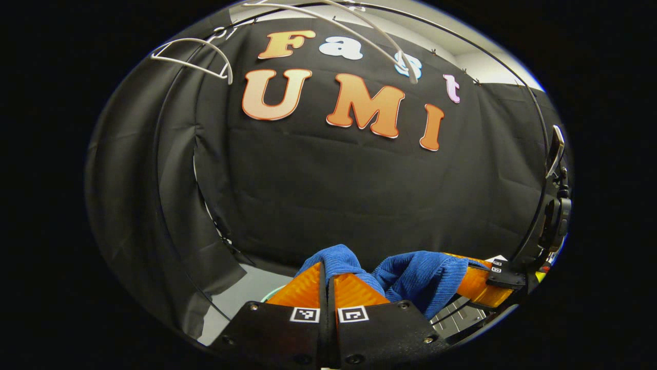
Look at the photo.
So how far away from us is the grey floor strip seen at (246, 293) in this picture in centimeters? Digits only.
73.0
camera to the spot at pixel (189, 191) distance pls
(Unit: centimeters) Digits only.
61.2
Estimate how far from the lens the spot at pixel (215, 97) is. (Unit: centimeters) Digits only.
56.9
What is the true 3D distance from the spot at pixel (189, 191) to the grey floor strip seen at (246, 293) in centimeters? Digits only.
76.2
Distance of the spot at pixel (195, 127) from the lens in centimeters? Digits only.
57.9
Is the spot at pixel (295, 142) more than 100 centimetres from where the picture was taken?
No
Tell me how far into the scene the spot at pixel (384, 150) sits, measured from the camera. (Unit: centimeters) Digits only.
74.3
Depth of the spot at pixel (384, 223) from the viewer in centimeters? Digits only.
87.9
